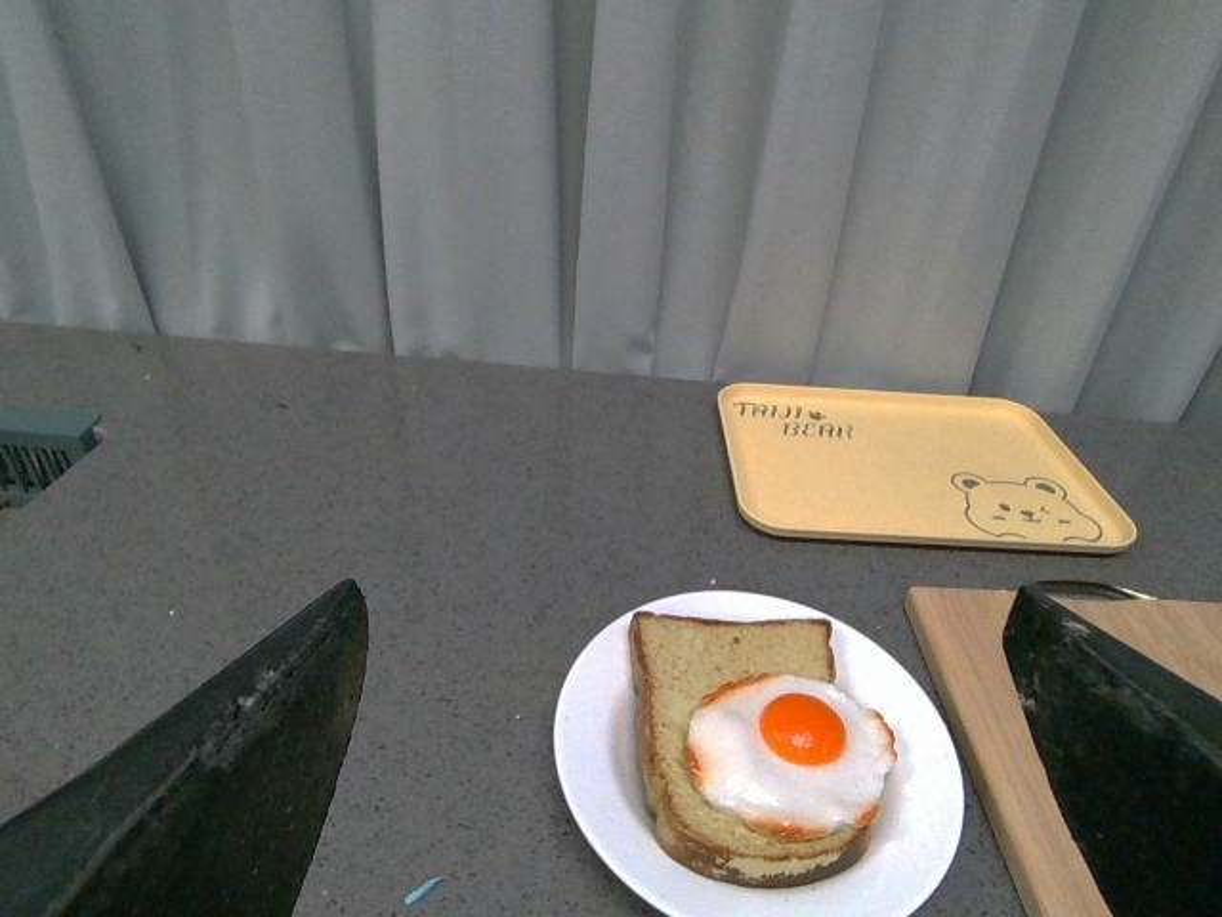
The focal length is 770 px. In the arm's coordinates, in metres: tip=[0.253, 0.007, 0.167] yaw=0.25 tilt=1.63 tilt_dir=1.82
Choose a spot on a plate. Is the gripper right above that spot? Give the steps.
Plate: pixel (913, 841)
Going straight down, the gripper lands: below the picture
Gap right in the picture ≈ 0.132 m
Gap up in the picture ≈ 0.145 m
Picture right, in the arm's axes = (cos(yaw), sin(yaw)) = (cos(0.25), sin(0.25)) = (0.969, 0.247)
Picture up, in the arm's axes = (-sin(yaw), cos(yaw)) = (-0.247, 0.969)
Move = gap right × picture right + gap up × picture up = 0.132 × (0.969, 0.247) + 0.145 × (-0.247, 0.969) = (0.092, 0.173) m
Target = tip + move = (0.253, 0.007) + (0.092, 0.173) = (0.345, 0.180) m
Length of the move = √(0.092² + 0.173²) = 0.196 m
Lined up (within 0.02 m)? 0.196 ≥ 0.02, so no
